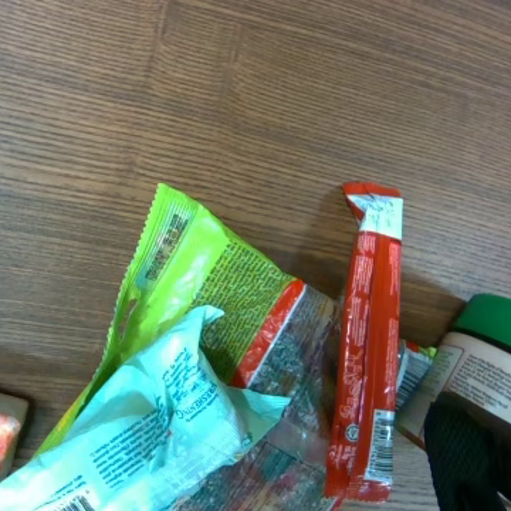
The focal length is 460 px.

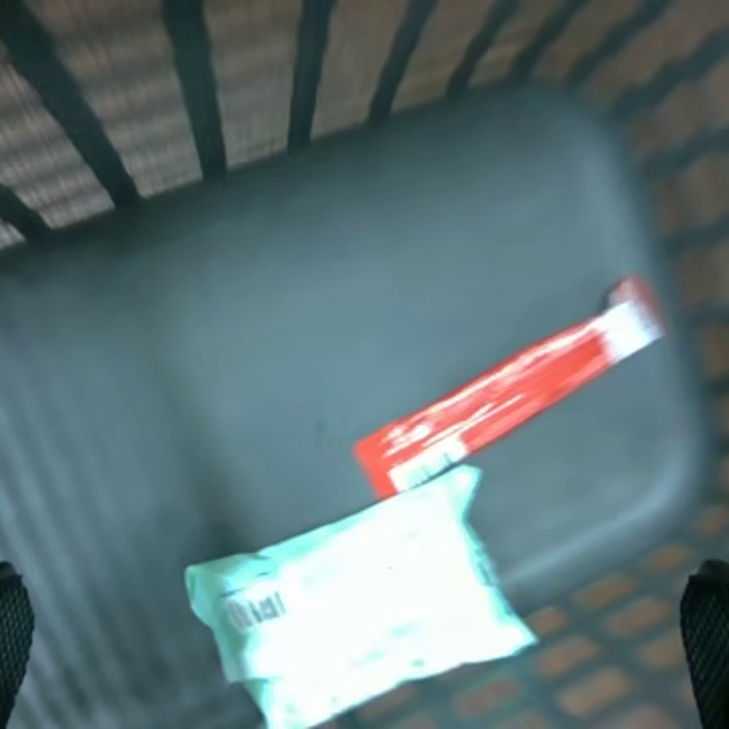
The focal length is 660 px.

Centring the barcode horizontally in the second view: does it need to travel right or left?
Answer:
right
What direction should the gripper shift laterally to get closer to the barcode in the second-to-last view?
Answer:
right
